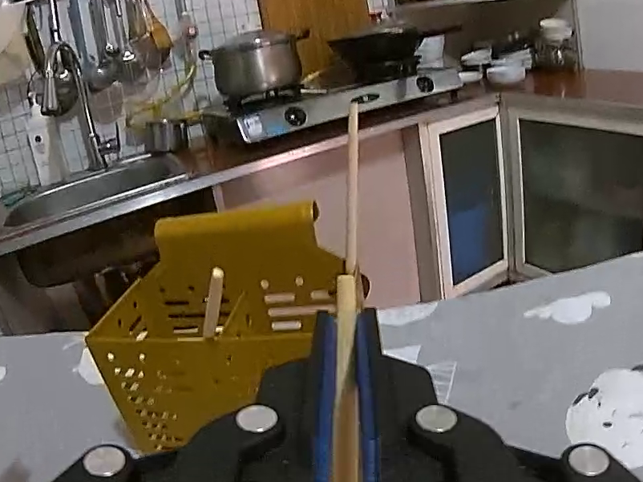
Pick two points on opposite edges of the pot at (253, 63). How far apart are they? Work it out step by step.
Real span ≈ 17.4 cm
Edge pixels: (250, 30), (265, 92)
Apparent span = √((265 − 250)² + (92 − 30)²) = 64 px
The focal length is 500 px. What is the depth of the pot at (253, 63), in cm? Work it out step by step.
Distance from the camera = focal length × real span / apparent span = 500 × 17.4 / 64 = 135.9 cm
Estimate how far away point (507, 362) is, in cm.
35.1
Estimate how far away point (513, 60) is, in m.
1.710
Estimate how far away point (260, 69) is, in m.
1.278
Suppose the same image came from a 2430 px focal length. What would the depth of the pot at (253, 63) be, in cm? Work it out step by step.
Distance from the camera = focal length × real span / apparent span = 2430 × 17.4 / 64 = 660.7 cm
